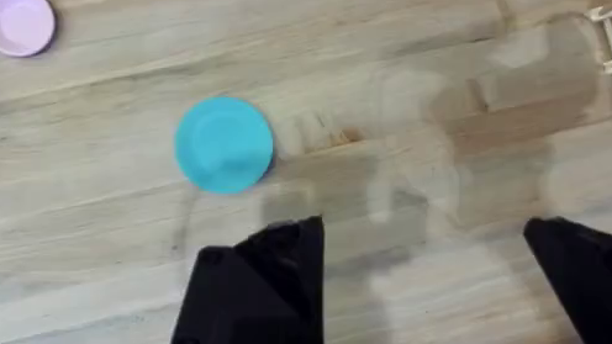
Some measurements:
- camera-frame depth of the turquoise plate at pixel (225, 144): 0.55 meters
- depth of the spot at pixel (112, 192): 0.54 meters
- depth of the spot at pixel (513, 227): 0.55 meters
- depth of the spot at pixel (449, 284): 0.55 meters
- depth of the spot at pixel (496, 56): 0.56 meters
